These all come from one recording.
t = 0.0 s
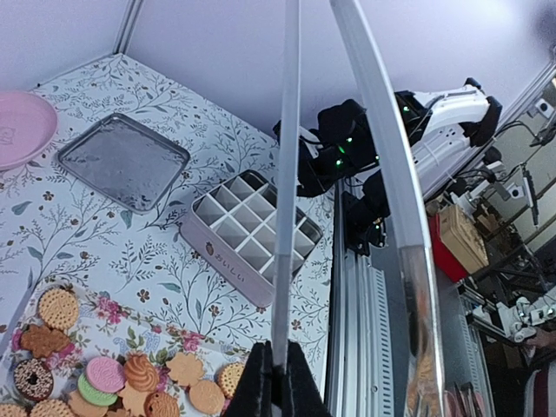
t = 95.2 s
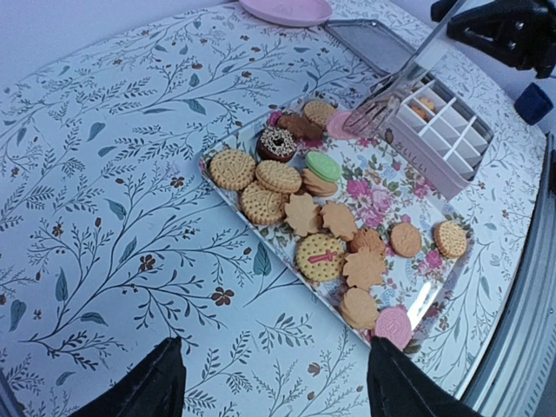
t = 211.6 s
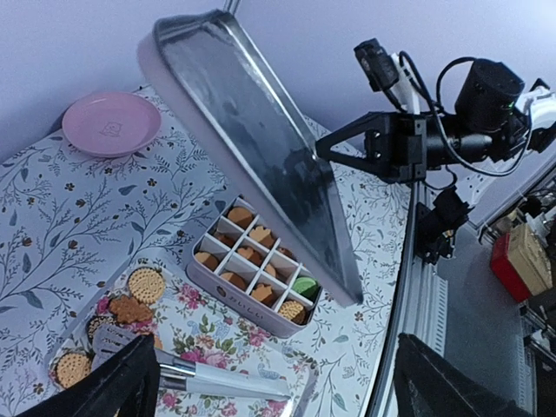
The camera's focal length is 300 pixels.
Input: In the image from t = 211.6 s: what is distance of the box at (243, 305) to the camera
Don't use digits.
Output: three hundred sixty-three millimetres
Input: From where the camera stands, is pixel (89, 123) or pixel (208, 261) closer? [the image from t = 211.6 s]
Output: pixel (208, 261)
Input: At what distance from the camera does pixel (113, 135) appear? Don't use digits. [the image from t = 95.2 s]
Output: three hundred nine millimetres
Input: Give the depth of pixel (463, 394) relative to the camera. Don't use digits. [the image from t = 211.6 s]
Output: fifty-two millimetres
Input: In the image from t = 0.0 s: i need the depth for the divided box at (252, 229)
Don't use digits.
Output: four hundred fifty-eight millimetres
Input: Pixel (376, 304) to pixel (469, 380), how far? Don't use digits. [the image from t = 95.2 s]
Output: one hundred sixty-five millimetres
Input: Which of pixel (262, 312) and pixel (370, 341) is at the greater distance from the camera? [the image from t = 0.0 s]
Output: pixel (370, 341)
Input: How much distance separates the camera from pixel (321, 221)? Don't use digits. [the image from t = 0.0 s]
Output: six hundred thirty-six millimetres
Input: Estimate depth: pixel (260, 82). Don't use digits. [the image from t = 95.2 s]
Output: three hundred ninety-four millimetres
